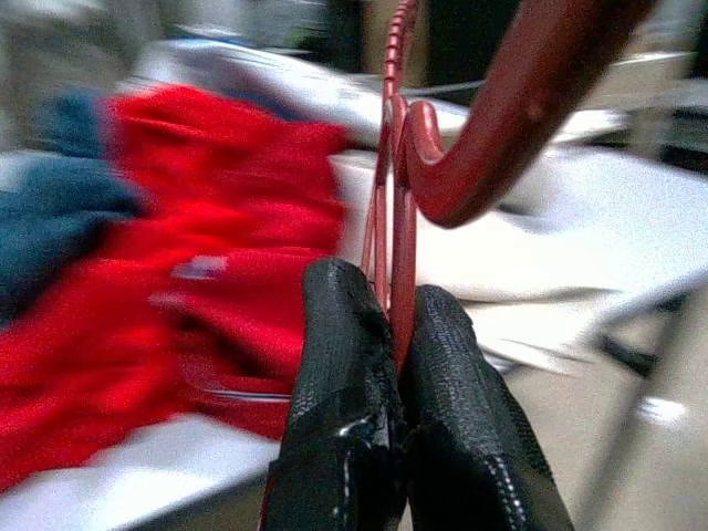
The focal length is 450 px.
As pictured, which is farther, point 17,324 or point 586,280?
point 586,280

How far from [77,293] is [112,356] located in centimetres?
3.8

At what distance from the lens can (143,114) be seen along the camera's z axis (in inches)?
13.27

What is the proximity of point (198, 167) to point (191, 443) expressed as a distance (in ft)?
0.656

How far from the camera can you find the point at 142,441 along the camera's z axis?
0.738 feet

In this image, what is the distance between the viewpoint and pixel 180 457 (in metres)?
0.218

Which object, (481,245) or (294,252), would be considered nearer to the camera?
(294,252)

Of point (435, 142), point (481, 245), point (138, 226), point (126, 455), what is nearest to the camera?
point (435, 142)

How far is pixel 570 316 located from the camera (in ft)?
0.908

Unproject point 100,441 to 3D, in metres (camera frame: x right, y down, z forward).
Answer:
(-0.124, 0.087, 0.218)

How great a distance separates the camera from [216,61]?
1.208ft

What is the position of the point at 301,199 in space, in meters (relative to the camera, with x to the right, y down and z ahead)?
(-0.039, -0.049, 0.340)

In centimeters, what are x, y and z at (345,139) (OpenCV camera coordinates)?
(-0.6, -10.2, 36.7)

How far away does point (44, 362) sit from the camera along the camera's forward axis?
212mm

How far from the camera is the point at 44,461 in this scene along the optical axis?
0.208 metres

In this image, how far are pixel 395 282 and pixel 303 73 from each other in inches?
13.24

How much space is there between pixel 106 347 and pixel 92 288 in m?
0.032

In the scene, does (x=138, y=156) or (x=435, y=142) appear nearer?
(x=435, y=142)

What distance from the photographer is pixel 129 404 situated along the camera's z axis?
217 mm

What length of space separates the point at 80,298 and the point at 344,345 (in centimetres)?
21.4

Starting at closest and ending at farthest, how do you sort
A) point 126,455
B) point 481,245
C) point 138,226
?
point 126,455 → point 138,226 → point 481,245

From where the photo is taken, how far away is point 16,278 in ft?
0.712
